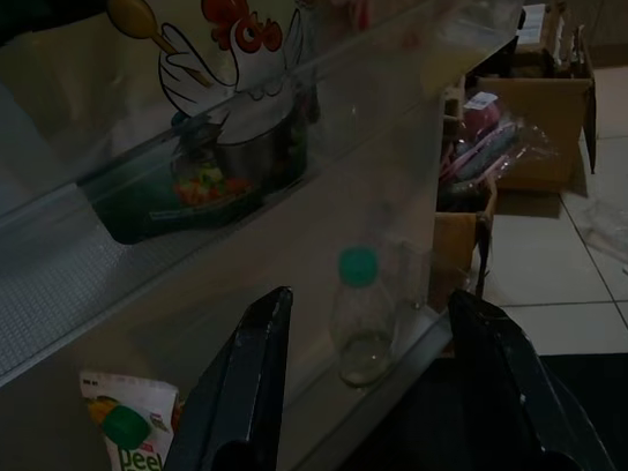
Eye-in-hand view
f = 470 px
point (239, 54) distance from lens: 0.176 meters
point (52, 16) depth estimate: 0.137 meters
point (8, 82) depth from viewpoint: 0.141 meters
distant one of point (255, 27), point (588, 314): point (588, 314)
